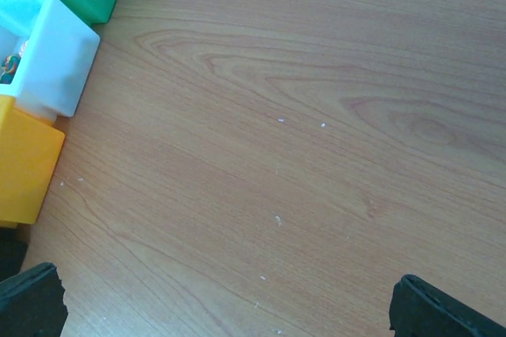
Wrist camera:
Compared with panning left, does panning the camera right carry less or more chance of the white bin at (26, 12) blocking the middle of the view?
[1] more
[2] less

2

If the white bin at (26, 12) were nudged toward the picture's centre line, which way would it travel, right or left?
[1] right
[2] left

1

Turning the image 90 degrees counterclockwise, in which half would the yellow bin at (17, 167) land, top or bottom?
[1] top
[2] bottom

2

